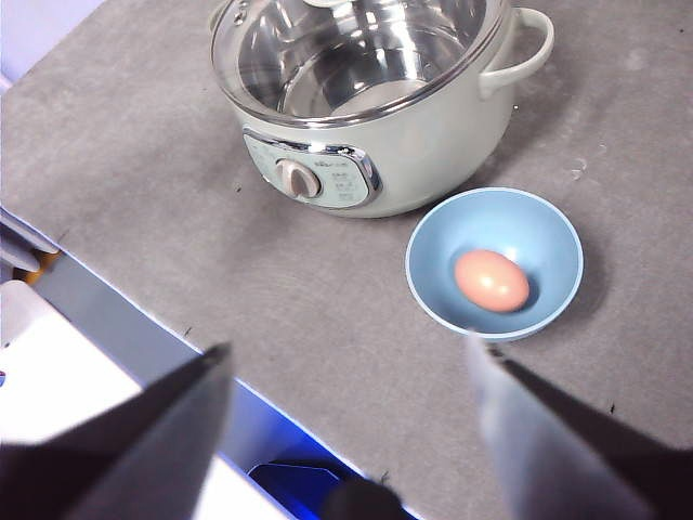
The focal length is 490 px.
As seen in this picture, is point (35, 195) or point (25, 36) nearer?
point (35, 195)

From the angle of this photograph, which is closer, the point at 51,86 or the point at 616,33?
the point at 616,33

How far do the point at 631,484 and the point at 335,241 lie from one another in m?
0.388

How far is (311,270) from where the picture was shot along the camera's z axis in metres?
0.442

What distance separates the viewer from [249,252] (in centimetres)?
46.9

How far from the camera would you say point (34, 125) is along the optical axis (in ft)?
2.170

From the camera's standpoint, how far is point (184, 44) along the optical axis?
665 millimetres

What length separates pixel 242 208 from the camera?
499 mm

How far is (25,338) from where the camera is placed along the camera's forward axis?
1.639 ft

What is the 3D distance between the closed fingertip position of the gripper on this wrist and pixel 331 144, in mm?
239

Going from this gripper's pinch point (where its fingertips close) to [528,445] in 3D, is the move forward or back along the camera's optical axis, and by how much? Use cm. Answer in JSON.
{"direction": "back", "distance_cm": 3.4}

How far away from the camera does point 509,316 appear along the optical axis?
0.364m

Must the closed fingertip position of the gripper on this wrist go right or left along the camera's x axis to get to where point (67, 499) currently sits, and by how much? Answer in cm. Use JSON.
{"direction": "left", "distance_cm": 3.8}

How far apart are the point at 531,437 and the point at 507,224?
1.001 feet

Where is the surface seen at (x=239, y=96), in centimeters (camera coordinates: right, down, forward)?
(-8.9, -12.5, 37.8)

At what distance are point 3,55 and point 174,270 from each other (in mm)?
1137

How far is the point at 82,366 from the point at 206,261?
0.151 m

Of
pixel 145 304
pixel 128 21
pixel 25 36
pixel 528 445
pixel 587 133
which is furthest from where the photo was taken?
pixel 25 36

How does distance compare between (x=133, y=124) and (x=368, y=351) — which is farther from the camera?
(x=133, y=124)

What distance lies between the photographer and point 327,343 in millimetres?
404

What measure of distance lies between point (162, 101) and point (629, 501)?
65.7 centimetres

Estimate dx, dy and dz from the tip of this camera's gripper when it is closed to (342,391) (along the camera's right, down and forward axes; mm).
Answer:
(-10, 78, 247)

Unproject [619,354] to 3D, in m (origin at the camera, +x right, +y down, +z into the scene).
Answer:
(0.186, 0.068, 0.345)

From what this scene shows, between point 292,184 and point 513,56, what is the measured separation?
191mm

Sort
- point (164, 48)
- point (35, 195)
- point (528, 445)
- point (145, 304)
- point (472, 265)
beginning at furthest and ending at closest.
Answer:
point (164, 48)
point (35, 195)
point (145, 304)
point (472, 265)
point (528, 445)

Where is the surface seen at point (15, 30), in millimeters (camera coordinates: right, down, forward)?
(-835, -560, 1193)

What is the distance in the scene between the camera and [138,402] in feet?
0.304
